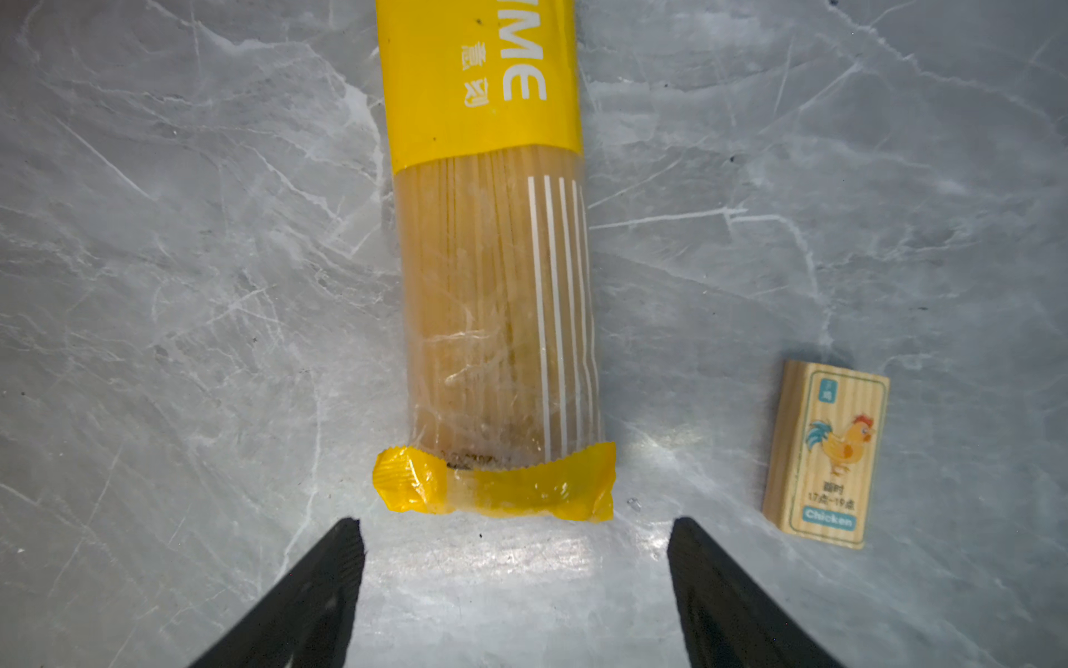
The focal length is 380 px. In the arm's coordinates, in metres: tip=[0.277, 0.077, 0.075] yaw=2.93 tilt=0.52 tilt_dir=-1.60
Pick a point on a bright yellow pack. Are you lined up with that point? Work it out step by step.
Bright yellow pack: at (506, 451)
Spot straight below the gripper: (525, 493)
Error right in the image ≈ -0.007 m
Error up in the image ≈ 0.013 m
Image right, in the arm's axes = (cos(yaw), sin(yaw)) = (cos(2.93), sin(2.93)) = (-0.978, 0.210)
Image up, in the arm's axes = (-sin(yaw), cos(yaw)) = (-0.210, -0.978)
Move = error right · image right + error up · image up = -0.007 · (-0.978, 0.210) + 0.013 · (-0.210, -0.978) = (0.004, -0.014) m
Target = tip + move = (0.277, 0.077) + (0.004, -0.014) = (0.281, 0.063) m
Distance to move = √(0.004² + (-0.014)²) = 0.015 m
Lined up (within 0.02 m)? 0.015 < 0.02, so yes
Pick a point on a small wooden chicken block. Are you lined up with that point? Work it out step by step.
Small wooden chicken block: at (832, 402)
Spot straight below the gripper: (525, 493)
Error right in the image ≈ 0.111 m
Error up in the image ≈ 0.025 m
Image right, in the arm's axes = (cos(yaw), sin(yaw)) = (cos(2.93), sin(2.93)) = (-0.978, 0.210)
Image up, in the arm's axes = (-sin(yaw), cos(yaw)) = (-0.210, -0.978)
Move = error right · image right + error up · image up = 0.111 · (-0.978, 0.210) + 0.025 · (-0.210, -0.978) = (-0.114, -0.001) m
Target = tip + move = (0.277, 0.077) + (-0.114, -0.001) = (0.163, 0.076) m
Distance to move = √((-0.114)² + (-0.001)²) = 0.114 m
Lined up (within 0.02 m)? 0.114 ≥ 0.02, so no
